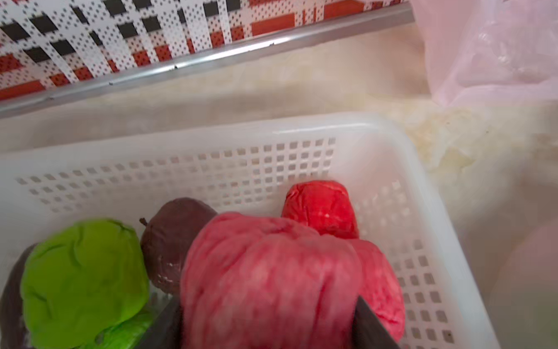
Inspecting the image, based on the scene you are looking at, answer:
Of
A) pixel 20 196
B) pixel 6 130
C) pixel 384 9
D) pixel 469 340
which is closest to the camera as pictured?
pixel 469 340

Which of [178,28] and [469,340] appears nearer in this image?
[469,340]

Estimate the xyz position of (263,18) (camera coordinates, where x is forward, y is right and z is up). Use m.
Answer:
(0.380, -0.023, 0.208)

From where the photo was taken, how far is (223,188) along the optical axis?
247mm

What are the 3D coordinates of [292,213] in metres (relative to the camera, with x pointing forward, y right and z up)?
(0.233, 0.010, -0.029)

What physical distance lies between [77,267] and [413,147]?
23.1cm

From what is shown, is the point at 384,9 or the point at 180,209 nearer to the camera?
the point at 180,209

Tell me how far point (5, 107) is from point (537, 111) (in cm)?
65.8

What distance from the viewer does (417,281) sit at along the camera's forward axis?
0.204 metres

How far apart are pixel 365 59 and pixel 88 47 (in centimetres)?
35.6

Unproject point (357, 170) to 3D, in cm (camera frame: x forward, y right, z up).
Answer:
(24.2, 6.6, 0.4)

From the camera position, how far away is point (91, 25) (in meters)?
0.302

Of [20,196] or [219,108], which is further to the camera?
[219,108]

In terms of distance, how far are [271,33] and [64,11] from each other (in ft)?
0.827

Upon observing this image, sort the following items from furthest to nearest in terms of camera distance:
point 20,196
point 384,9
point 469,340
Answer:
1. point 384,9
2. point 20,196
3. point 469,340

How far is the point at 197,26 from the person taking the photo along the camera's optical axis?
0.353 meters

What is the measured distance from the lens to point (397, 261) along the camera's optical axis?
21.8cm

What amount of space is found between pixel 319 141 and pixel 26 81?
0.386 metres

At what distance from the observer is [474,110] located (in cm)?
35.0

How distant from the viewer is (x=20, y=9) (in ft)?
0.857

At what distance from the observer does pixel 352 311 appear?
0.279 feet

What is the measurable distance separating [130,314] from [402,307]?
0.171 m

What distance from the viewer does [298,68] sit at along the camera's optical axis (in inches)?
14.27
